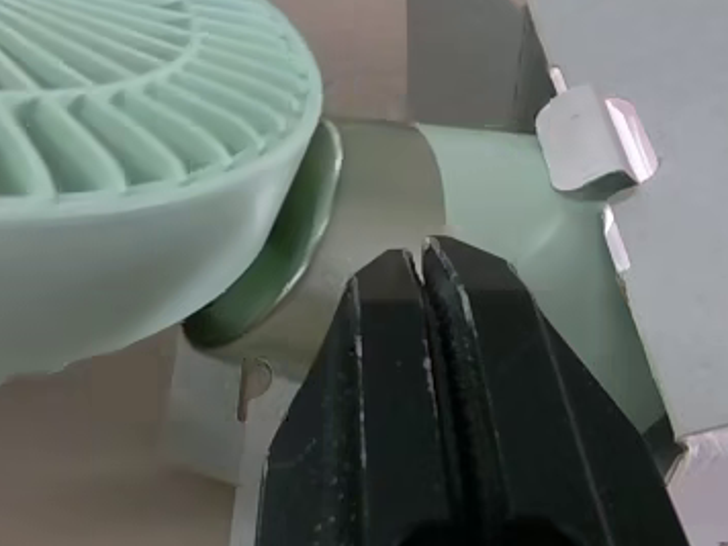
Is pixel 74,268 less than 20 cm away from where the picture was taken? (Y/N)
Y
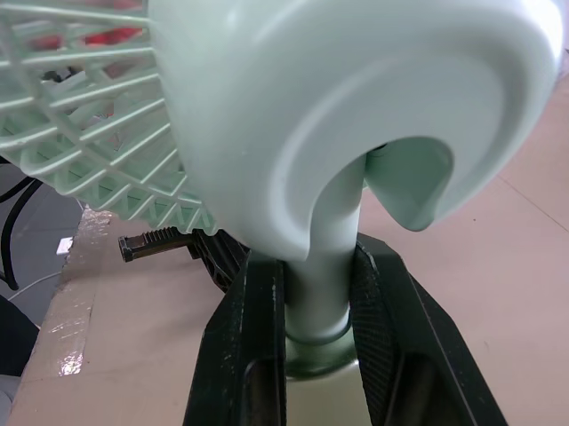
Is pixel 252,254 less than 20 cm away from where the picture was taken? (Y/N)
Y
